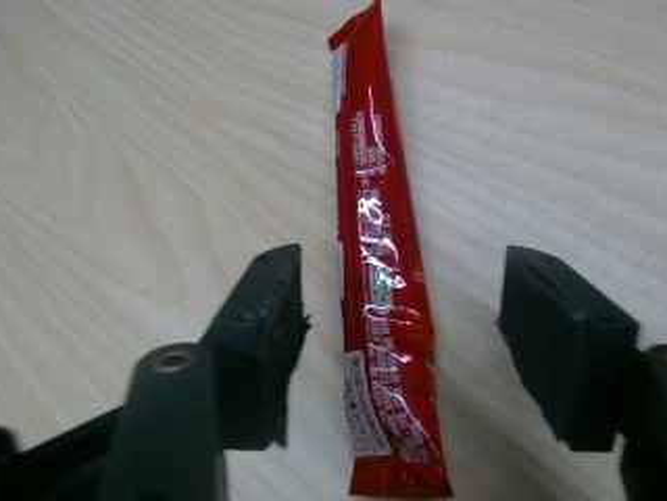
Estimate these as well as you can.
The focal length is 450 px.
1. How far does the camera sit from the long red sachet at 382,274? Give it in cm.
About 11.1cm.
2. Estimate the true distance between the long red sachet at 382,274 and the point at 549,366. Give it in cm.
I'd say 4.6cm.
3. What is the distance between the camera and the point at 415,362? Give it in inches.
Its depth is about 4.0in.
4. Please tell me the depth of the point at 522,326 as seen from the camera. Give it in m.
It's 0.084m away.
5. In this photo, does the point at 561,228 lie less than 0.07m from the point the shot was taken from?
no
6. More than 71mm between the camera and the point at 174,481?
no
